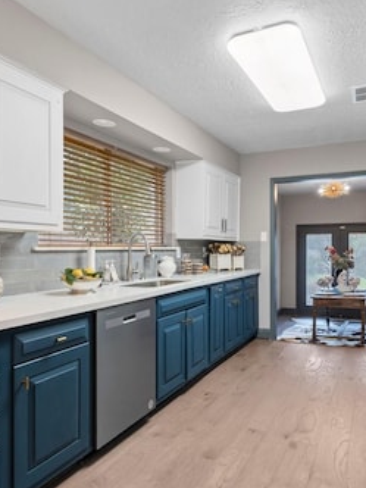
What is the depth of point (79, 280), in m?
2.514
